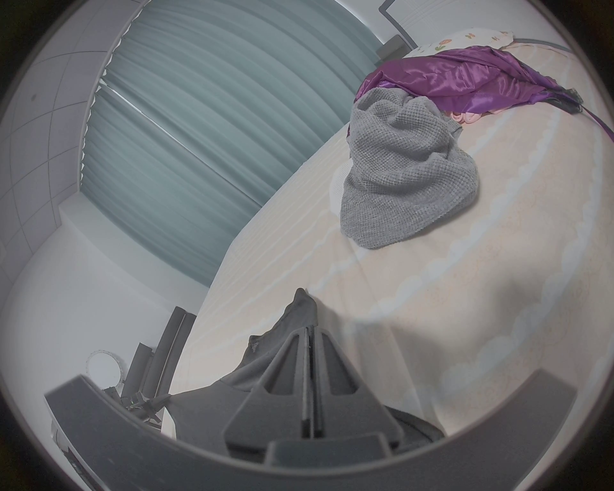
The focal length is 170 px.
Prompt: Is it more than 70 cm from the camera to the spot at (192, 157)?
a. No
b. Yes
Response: b.

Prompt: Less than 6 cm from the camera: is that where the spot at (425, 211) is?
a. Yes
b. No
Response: b.

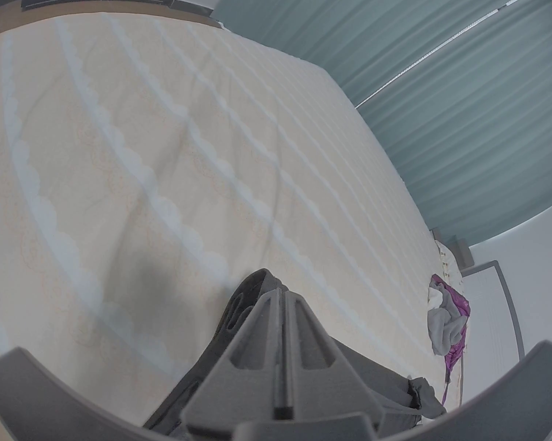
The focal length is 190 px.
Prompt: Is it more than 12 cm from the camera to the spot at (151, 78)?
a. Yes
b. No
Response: a.

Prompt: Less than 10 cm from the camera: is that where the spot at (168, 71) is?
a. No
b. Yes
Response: a.

